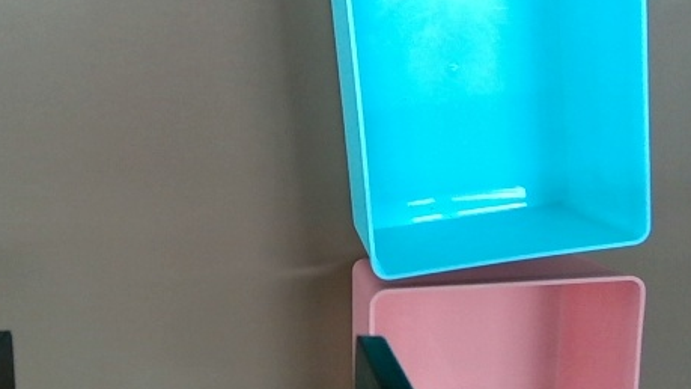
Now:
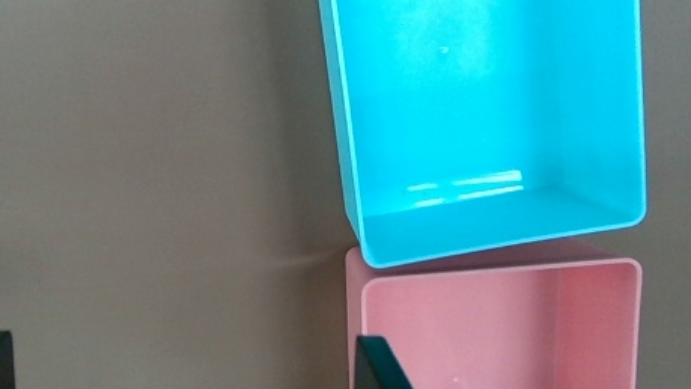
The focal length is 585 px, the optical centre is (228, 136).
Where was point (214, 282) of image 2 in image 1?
[222, 290]
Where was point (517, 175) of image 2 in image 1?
[521, 192]
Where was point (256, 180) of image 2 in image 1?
[267, 190]
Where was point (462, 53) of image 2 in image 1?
[472, 71]
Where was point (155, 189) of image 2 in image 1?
[167, 196]
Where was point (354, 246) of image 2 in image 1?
[362, 258]
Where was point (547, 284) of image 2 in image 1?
[550, 299]
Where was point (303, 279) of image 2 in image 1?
[310, 289]
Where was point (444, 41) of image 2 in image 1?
[455, 59]
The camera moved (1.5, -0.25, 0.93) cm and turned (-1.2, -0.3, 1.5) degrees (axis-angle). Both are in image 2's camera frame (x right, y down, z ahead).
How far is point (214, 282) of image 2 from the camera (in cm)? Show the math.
Match in image 1: (222, 290)
Lens distortion: small
Corrected for the turn = (222, 290) rotated by (1.2, 0.3, -1.5) degrees = (229, 277)
Parallax in x = 229 - 214 = 15 px
Pixels from centre = 229 - 228 = 1 px
Depth = (focal length * move right - pixels from centre * move ahead) / parallax = (585 * 1.5 - 1 * 0.93) / 15 = (877.5 - 0.93) / 15 = 876.57 / 15 = 58.4 cm
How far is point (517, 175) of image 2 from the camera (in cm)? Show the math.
Match in image 1: (521, 192)
Lens distortion: small
Corrected for the turn = (521, 192) rotated by (1.2, 0.3, -1.5) degrees = (526, 172)
Parallax in x = 526 - 517 = 9 px, too small to triangulate
Depth ~ 57.0 cm
